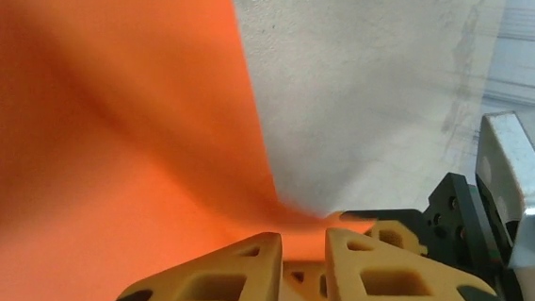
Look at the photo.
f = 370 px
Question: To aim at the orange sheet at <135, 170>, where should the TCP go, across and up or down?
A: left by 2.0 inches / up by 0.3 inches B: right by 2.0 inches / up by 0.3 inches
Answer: A

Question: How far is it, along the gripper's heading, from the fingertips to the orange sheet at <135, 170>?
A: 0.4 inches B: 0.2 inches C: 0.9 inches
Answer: C

